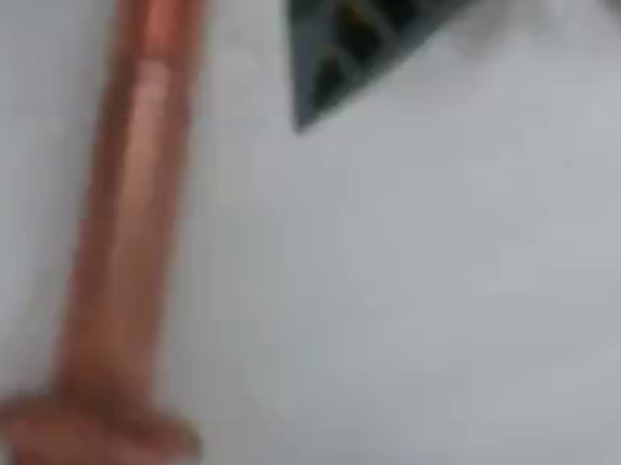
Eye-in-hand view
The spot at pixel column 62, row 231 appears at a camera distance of 18.5 centimetres.
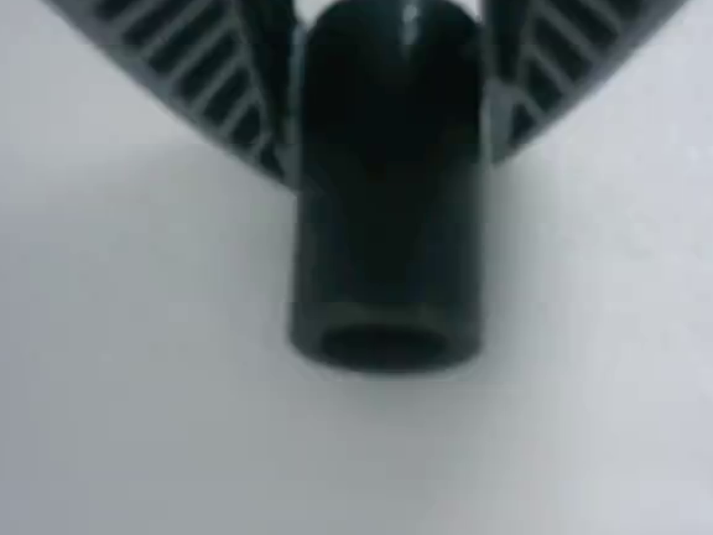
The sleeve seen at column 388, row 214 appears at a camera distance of 8.1 centimetres.
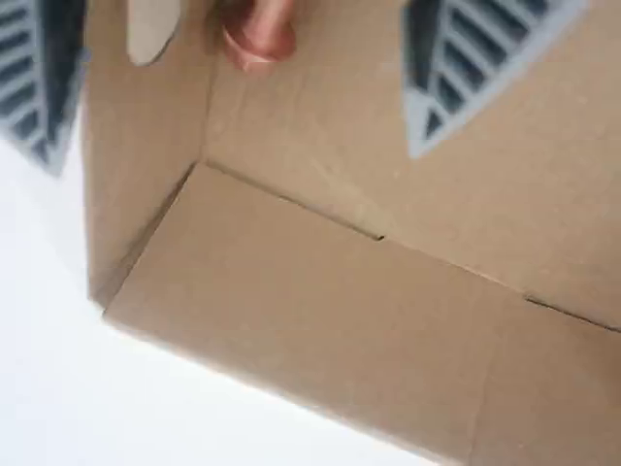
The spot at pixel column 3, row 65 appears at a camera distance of 16.2 centimetres.
